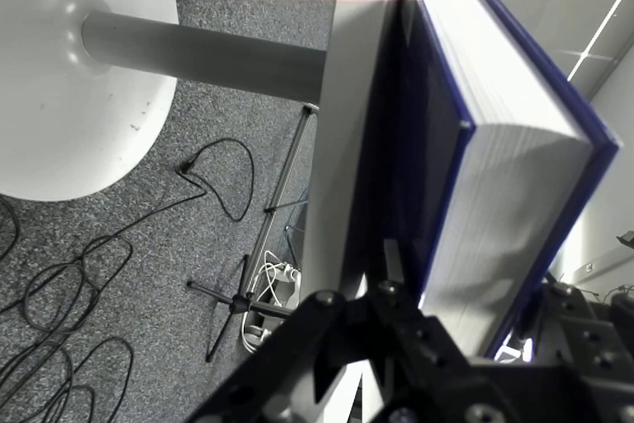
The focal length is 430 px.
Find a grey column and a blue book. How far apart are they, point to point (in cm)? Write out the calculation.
Grey column: pixel (275, 69), depth ~ 70.7 cm
Blue book: pixel (507, 144), depth ~ 10.9 cm
Gap in the image plane ~ 29.5 cm
Depth gap = 70.7 - 10.9 = 59.8 cm
Total distance = sqrt(gap in the image plane**2 + depth gap**2) = sqrt(29.5**2 + 59.8**2) = 66.7 cm
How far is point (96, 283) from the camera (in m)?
0.972
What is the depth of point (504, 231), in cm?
12.7
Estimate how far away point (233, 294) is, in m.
1.704
